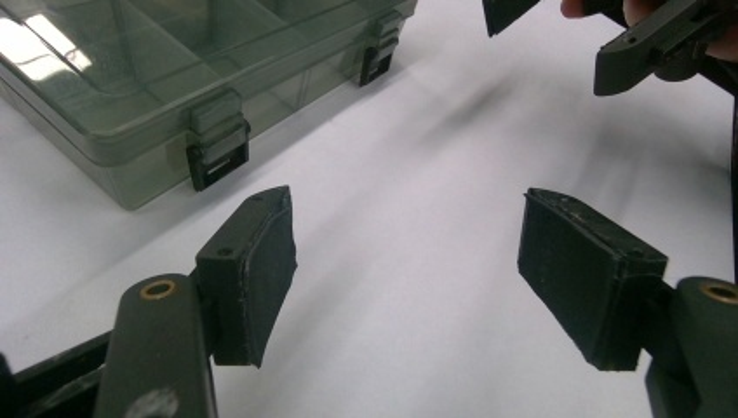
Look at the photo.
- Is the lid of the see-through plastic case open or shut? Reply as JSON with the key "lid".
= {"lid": "shut"}
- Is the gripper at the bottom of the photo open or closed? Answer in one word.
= Open
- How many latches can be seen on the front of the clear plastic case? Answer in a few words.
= Two latches
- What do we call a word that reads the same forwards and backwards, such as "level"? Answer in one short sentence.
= It is called a palindrome.
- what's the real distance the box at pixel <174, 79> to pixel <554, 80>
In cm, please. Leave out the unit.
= 28.3
